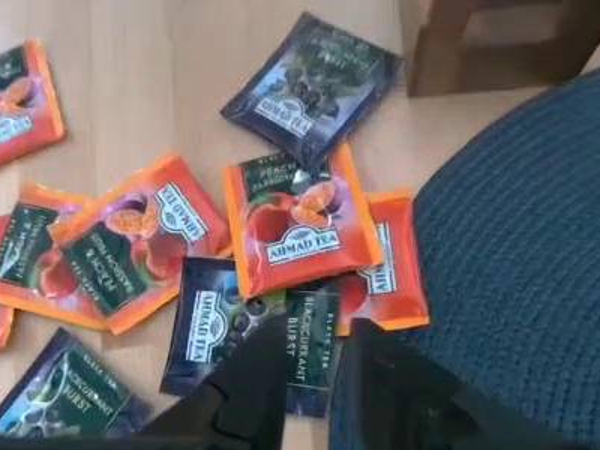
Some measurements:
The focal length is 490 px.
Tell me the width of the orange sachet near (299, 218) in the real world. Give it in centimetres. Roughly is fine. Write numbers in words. Six centimetres.
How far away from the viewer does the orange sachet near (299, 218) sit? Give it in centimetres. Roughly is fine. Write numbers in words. Twenty-three centimetres.
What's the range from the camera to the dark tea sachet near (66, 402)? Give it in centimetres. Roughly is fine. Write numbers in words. Twenty-two centimetres.
